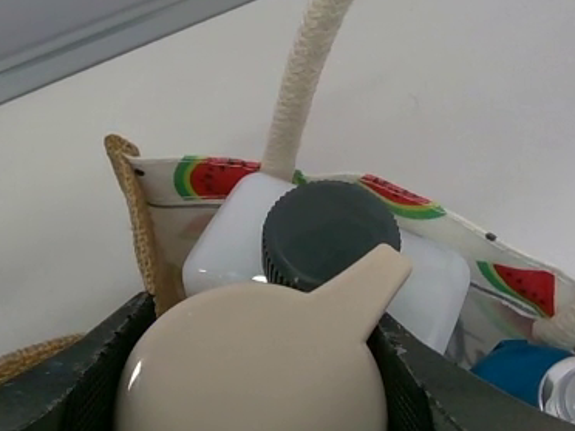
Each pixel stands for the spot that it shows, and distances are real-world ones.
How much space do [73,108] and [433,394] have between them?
377 mm

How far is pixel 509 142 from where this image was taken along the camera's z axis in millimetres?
415

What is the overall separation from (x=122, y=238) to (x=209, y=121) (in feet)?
0.342

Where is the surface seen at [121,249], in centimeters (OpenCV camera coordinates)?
(-9.8, 2.0, 35.4)

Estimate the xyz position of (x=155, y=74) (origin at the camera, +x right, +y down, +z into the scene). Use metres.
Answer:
(-0.095, -0.101, 0.432)

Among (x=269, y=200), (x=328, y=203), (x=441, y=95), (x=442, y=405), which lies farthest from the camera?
(x=441, y=95)

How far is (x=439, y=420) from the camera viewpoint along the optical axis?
0.080 meters

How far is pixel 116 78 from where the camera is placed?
429mm

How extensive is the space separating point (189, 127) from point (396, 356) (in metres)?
0.324

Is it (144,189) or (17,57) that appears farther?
(17,57)

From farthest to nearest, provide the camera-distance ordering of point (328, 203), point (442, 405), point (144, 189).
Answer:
point (144, 189) > point (328, 203) > point (442, 405)

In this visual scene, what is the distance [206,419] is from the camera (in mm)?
102

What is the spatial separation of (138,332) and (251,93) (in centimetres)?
32.3

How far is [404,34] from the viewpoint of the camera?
469 mm

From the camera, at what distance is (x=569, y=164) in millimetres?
408

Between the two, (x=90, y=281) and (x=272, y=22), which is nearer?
(x=90, y=281)

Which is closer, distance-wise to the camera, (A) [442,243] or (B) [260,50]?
(A) [442,243]

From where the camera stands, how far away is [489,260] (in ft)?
0.644

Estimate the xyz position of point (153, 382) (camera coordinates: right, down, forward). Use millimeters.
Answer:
(-23, 29, 105)

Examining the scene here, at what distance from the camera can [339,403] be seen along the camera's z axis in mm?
106

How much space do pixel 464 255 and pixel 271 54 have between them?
29.0 cm

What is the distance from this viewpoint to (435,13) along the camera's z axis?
0.484 meters

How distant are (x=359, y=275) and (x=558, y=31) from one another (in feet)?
1.428
